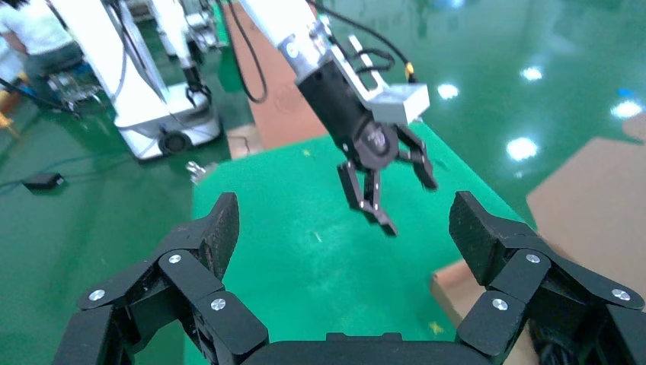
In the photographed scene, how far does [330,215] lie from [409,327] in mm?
250

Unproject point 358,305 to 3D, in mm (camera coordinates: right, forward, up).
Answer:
(50, 499, -179)

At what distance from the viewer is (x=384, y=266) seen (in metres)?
0.55

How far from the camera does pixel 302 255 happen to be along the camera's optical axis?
1.894ft

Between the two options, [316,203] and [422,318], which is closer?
[422,318]

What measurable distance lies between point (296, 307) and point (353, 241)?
154 millimetres

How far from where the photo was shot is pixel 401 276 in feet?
1.74

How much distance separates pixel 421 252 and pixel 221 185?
0.45 m

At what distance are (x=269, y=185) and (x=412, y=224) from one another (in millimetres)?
312

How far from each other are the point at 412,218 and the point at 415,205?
0.116 ft

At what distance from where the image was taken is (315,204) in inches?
26.34

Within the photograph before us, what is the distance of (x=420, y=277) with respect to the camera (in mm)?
527

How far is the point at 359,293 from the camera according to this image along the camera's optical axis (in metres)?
0.51

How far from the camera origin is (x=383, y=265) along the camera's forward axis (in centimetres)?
54.8

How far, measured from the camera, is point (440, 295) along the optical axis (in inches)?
18.84

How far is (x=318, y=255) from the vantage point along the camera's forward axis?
57.3cm

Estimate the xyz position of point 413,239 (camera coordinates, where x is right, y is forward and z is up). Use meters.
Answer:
(0.155, 0.586, -0.093)

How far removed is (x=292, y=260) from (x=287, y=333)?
127mm

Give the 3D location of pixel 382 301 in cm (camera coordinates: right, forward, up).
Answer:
(8.7, 50.2, -17.5)
